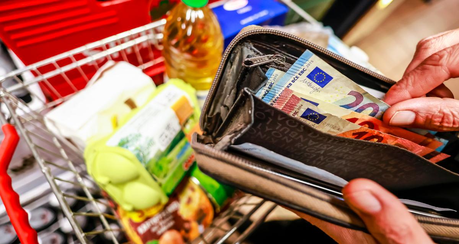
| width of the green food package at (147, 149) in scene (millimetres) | 113 |
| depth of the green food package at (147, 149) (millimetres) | 377 |
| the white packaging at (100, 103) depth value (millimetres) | 418 |
